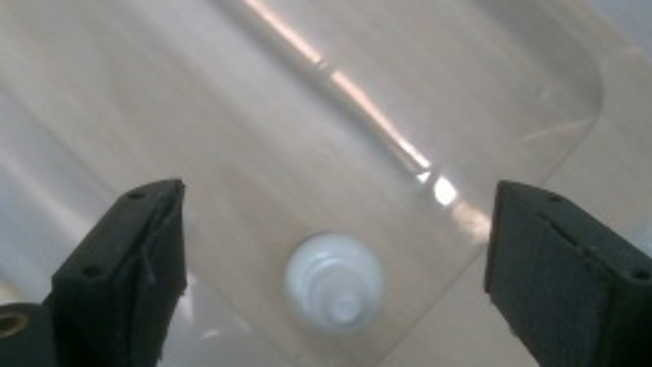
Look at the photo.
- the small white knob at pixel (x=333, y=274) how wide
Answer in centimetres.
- About 3.8 cm.
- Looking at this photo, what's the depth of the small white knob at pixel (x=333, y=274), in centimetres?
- About 21.5 cm.
